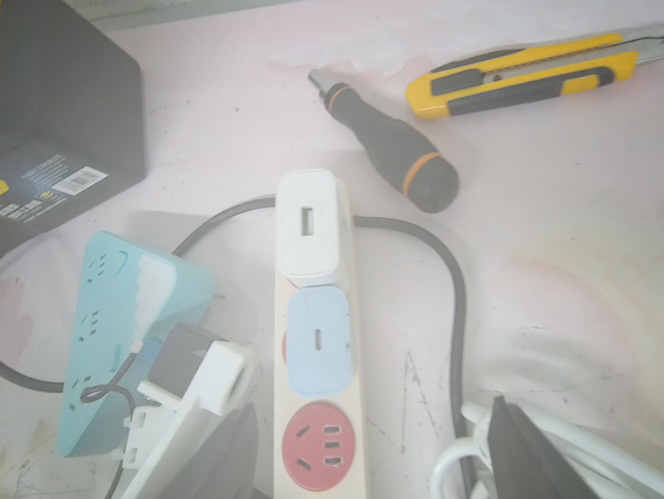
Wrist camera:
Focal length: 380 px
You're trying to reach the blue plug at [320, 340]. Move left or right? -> left
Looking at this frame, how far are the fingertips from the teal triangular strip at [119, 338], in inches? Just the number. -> 8.9
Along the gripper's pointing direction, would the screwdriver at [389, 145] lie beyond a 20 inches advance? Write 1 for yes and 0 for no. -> 0
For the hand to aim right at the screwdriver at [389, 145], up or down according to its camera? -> up
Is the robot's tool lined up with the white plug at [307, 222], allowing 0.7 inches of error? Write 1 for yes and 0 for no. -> 0
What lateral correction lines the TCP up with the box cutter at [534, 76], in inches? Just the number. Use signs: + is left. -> -3.9
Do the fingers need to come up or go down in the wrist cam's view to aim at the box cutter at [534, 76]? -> up
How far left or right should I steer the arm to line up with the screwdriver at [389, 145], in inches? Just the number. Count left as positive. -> -0.4
